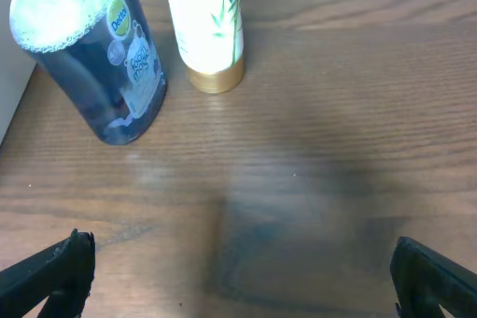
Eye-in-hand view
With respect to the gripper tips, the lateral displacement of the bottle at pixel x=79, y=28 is 3.2 in to the left.
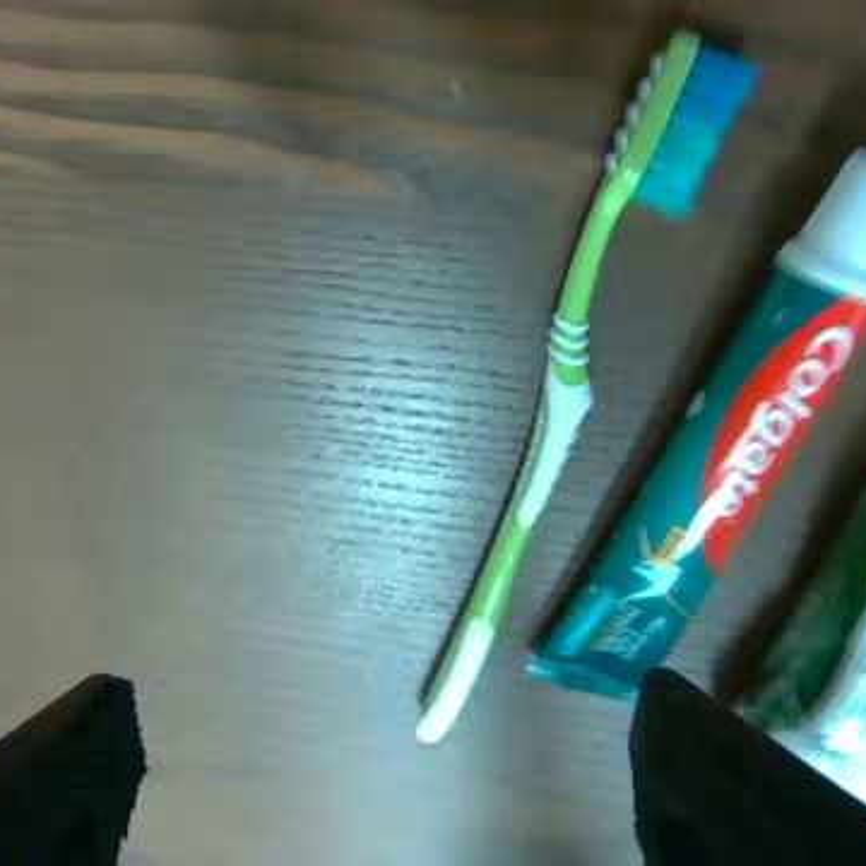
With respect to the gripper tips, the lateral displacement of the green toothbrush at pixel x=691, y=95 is 2.4 in to the right.
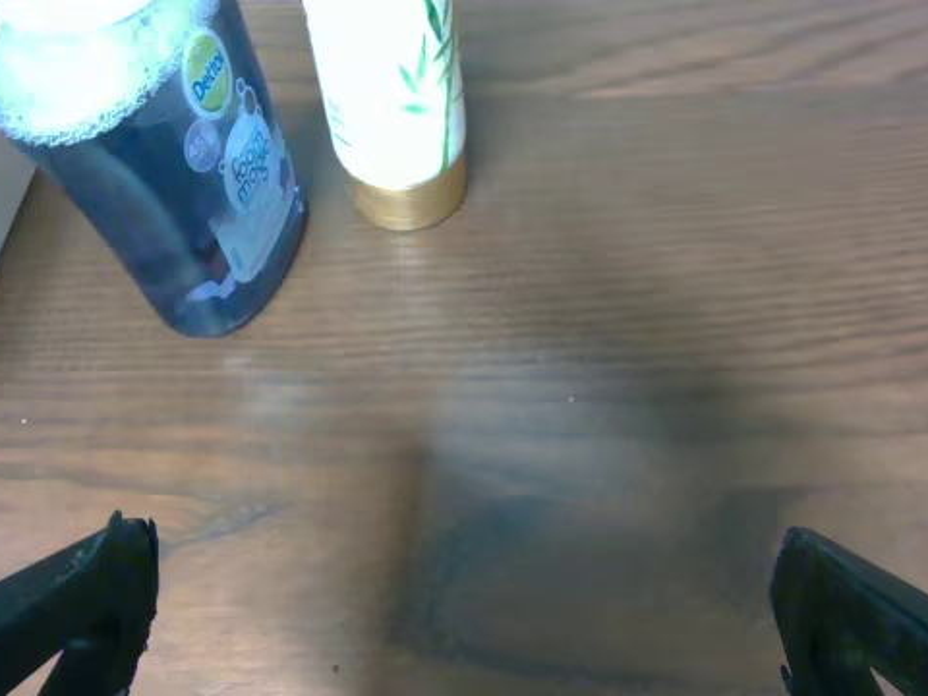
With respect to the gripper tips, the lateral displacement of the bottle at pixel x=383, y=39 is 0.9 in to the left.
